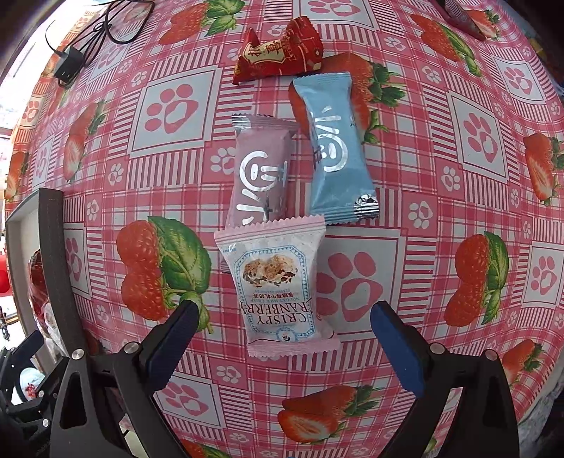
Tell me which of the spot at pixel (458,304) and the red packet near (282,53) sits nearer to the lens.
Looks like the red packet near (282,53).

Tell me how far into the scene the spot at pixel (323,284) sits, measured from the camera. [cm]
13.8 cm or so.

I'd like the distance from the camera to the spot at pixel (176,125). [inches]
Somewhere near 5.0 in.

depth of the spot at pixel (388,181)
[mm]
I'd say 128 mm.

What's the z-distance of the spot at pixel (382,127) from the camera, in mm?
It's roughly 124 mm from the lens.

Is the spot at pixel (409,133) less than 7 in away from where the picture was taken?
Yes

